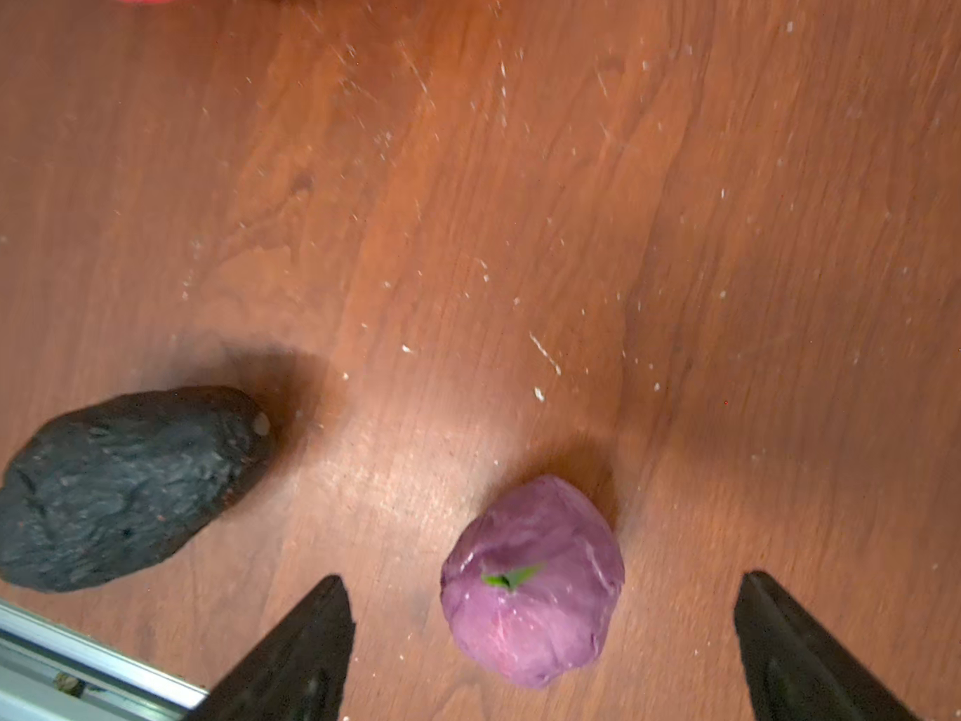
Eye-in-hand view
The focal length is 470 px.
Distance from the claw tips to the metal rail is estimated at 0.290m.
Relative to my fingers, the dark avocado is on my left.
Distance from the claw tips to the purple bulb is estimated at 0.048m.
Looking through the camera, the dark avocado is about 0.152m away.
